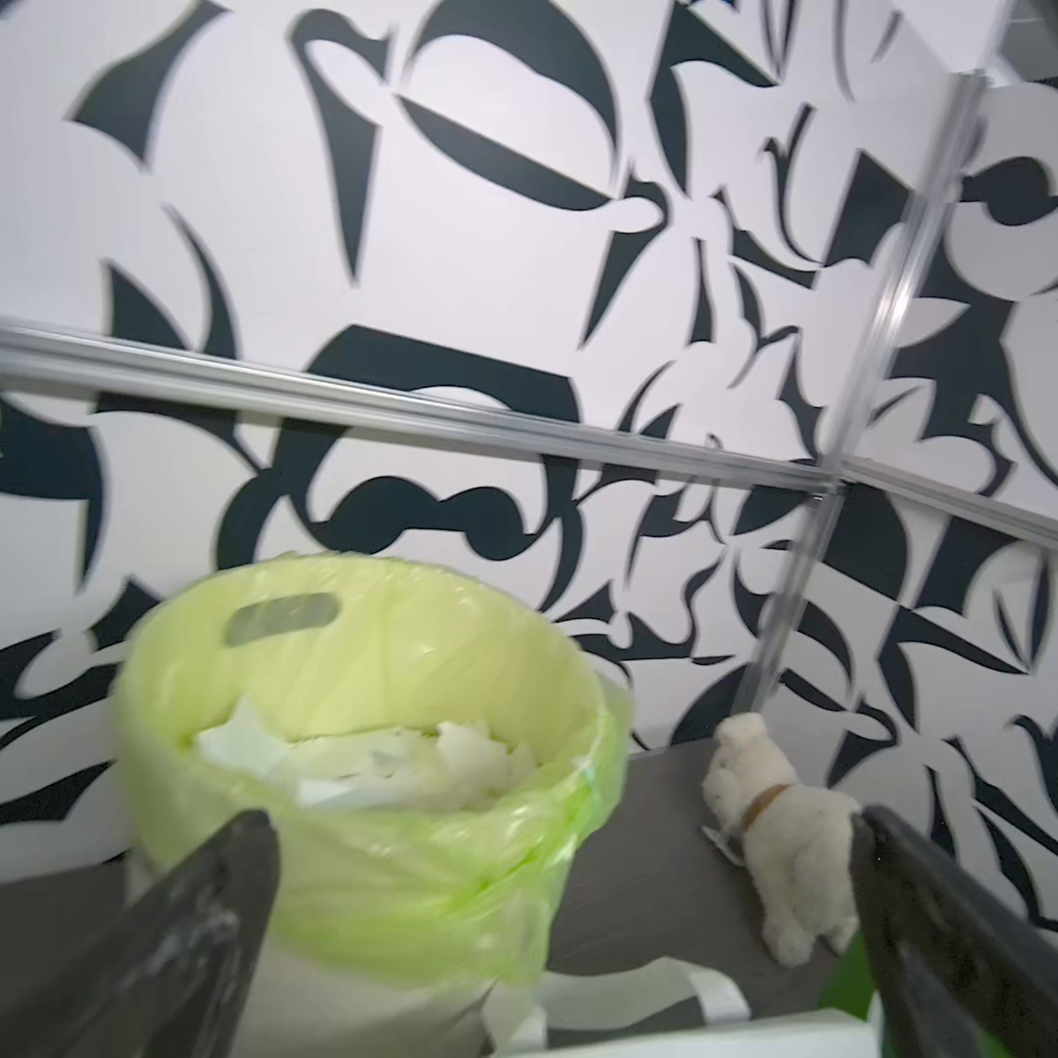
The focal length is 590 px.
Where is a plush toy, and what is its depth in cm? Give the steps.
Location: (792, 821)
Endpoints: (741, 856), (855, 801)
Size in pixels = √((855 - 741)² + (856 - 801)²) = 127 px
True size ≈ 13.4 cm
Depth = focal length × true size / size in pixels = 590 × 13.4 / 127 = 62.3 cm
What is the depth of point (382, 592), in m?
0.468
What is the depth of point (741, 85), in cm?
63.3
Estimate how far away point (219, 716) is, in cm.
40.2
